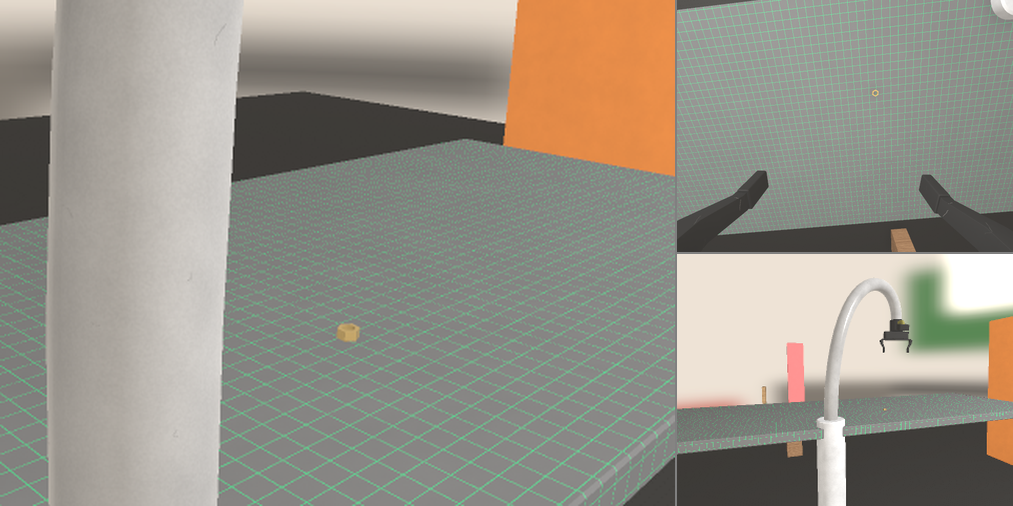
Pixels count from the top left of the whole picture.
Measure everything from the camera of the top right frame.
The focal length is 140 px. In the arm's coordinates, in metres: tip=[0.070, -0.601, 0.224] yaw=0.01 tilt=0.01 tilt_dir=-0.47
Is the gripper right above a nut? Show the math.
Nut: at (877, 93)
Going straight down, the gripper lands at: (844, 111)
Gap right in the image ≈ 0.070 m
Gap up in the image ≈ 0.041 m
Image right, in the arm's axes = (cos(yaw), sin(yaw)) = (cos(0.01), sin(0.01)) = (1.000, 0.010)
Image up, in the arm's axes = (-sin(yaw), cos(yaw)) = (-0.010, 1.000)
Move = gap right × image right + gap up × image up = 0.070 × (1.000, 0.010) + 0.041 × (-0.010, 1.000) = (0.070, 0.042) m
Target = tip + move = (0.070, -0.601) + (0.070, 0.042) = (0.140, -0.559) m
Distance to move = √(0.070² + 0.042²) = 0.082 m
Lined up (within 0.02 m)? 0.082 ≥ 0.02, so no
